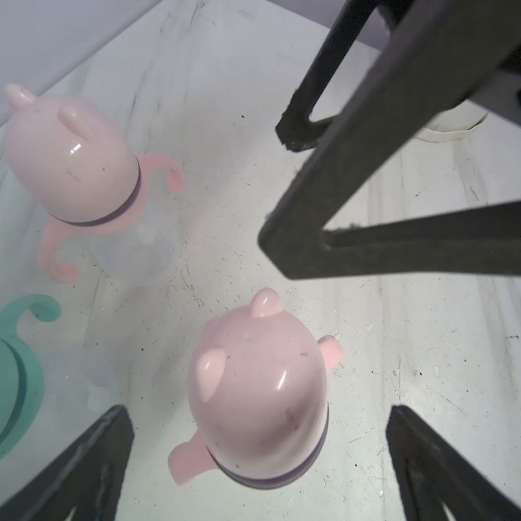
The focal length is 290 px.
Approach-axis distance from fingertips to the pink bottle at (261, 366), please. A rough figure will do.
2 centimeters
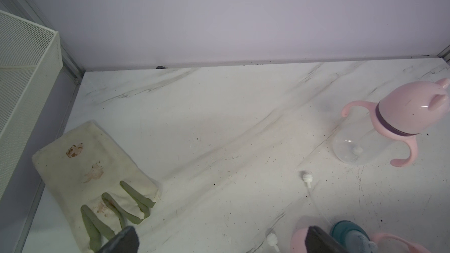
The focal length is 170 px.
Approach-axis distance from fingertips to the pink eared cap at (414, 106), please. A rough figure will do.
17 centimeters
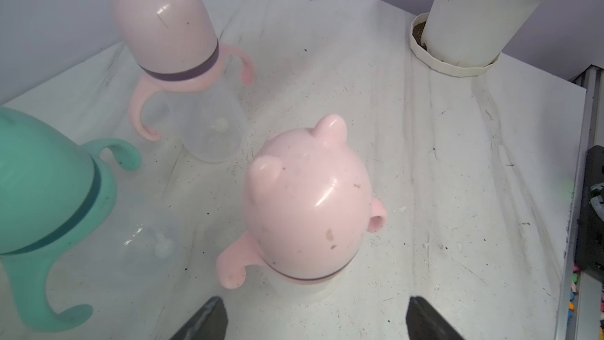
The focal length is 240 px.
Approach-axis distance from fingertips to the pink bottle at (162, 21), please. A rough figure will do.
13 centimeters
